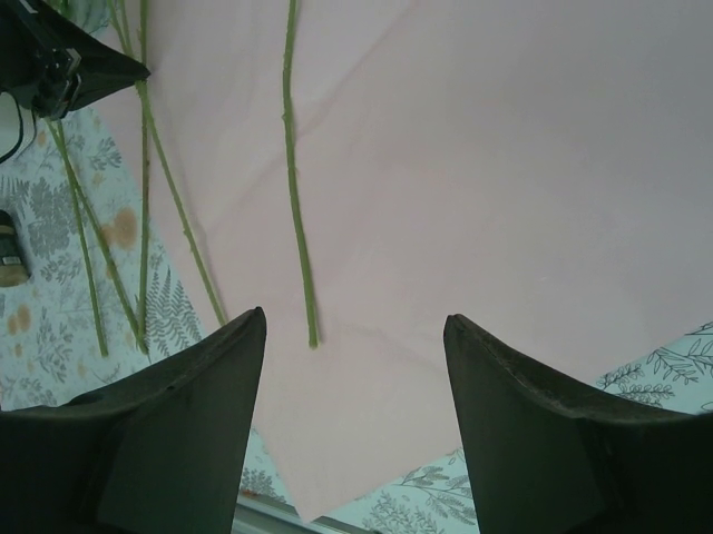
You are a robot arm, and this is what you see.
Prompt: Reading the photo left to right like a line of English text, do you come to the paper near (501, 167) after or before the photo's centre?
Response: after

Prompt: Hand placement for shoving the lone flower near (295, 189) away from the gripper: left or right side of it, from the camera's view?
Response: right

